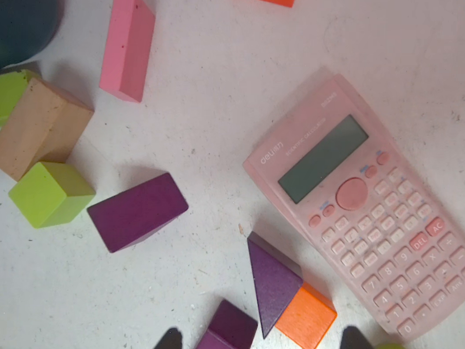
Project the centers of the cube located at x=47, y=122 and the purple brick located at x=144, y=208 onto the image's horizontal axis. Which end of the resulting interval, right or left, comes from the cube located at x=47, y=122? Format: JSON
Answer: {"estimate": "left"}
After a left-right flip of the image, is the purple brick located at x=144, y=208 to the left or right of the cube located at x=47, y=122? Format: JSON
Answer: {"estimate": "left"}
If a horizontal line swept down the image from its top edge, which would it touch first, the cube located at x=47, y=122 or the purple brick located at x=144, y=208? Format: JSON
Answer: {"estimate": "the cube"}
